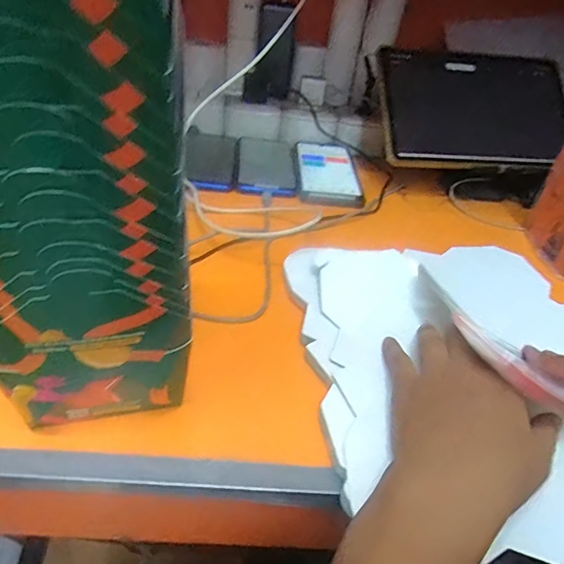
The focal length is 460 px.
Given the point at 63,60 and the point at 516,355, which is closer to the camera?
the point at 63,60

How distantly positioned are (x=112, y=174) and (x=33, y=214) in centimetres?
3.1

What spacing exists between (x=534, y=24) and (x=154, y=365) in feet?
1.994

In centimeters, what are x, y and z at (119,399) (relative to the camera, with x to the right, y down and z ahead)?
(-9.3, 6.7, 26.3)

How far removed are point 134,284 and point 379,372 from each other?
18.0cm

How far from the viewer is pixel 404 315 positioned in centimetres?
35.3

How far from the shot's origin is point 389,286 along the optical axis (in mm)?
371

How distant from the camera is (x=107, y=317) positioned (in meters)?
0.209

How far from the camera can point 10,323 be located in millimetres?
197

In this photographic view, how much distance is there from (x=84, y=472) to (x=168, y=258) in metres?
0.134

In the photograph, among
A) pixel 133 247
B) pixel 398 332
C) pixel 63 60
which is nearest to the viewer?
pixel 63 60

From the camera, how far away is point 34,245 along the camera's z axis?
0.174 meters

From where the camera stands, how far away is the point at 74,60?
0.449ft

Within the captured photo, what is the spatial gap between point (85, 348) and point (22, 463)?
0.086 metres

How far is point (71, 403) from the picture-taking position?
0.831ft

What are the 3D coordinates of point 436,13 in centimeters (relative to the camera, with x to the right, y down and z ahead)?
(23.5, -40.7, 69.9)

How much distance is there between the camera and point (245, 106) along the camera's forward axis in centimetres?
65.6

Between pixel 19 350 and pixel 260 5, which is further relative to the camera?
pixel 260 5

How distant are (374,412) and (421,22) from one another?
69.7cm

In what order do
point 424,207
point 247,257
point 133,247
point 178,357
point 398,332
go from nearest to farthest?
1. point 133,247
2. point 178,357
3. point 398,332
4. point 247,257
5. point 424,207

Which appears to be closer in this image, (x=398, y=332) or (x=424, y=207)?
(x=398, y=332)

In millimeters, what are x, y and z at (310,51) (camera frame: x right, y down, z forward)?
(44, -356, 712)

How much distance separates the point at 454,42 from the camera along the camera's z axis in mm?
720
